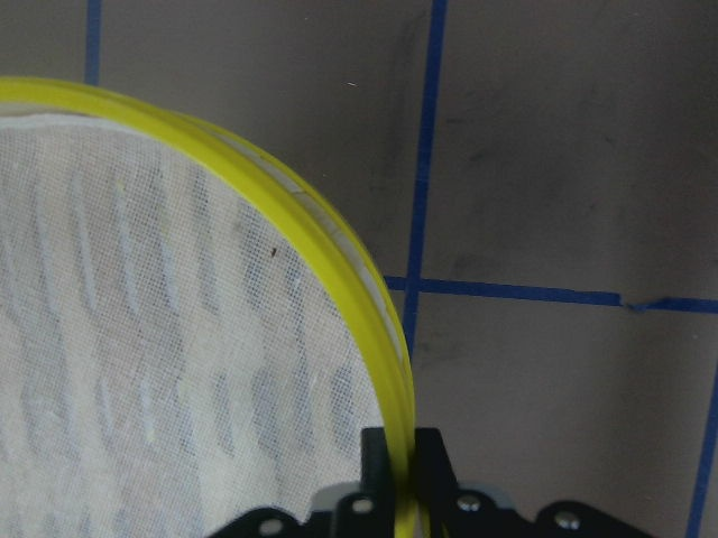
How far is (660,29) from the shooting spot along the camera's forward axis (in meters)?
0.355

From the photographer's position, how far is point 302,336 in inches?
6.95

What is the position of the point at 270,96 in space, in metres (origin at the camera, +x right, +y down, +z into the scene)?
(-0.063, -0.123, 0.369)

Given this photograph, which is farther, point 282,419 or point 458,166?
point 458,166

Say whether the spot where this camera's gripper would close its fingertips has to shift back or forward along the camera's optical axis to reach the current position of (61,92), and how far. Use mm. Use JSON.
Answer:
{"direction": "back", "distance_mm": 33}

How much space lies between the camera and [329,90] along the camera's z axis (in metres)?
0.367

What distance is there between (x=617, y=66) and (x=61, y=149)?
34.9 centimetres

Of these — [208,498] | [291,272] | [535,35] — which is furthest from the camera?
[535,35]

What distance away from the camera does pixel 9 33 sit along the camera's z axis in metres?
0.367

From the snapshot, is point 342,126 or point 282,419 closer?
point 282,419

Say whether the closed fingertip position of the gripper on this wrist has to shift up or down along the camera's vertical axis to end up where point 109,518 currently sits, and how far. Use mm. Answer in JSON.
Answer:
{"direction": "down", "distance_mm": 40}

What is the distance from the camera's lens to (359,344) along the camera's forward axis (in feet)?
0.444

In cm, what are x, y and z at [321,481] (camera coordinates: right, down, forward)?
(-1.4, 7.3, 18.1)

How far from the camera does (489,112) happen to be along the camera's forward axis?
366mm

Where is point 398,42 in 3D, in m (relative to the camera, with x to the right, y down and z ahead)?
(0.027, -0.159, 0.361)

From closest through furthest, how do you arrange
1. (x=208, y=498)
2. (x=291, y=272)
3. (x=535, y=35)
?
(x=291, y=272) < (x=208, y=498) < (x=535, y=35)

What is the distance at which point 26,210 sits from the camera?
0.601 ft

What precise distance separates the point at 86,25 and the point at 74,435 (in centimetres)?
29.8

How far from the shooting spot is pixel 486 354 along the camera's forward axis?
389mm

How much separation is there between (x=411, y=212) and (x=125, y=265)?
0.752 feet

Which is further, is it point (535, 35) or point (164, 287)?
point (535, 35)

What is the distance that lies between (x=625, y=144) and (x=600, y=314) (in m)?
0.123

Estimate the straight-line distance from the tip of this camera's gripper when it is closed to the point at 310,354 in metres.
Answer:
0.044

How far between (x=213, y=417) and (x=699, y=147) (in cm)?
36.8

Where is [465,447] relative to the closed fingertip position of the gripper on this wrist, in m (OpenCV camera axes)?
(0.068, 0.078, 0.239)

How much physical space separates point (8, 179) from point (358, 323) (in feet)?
0.448

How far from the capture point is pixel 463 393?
393 millimetres
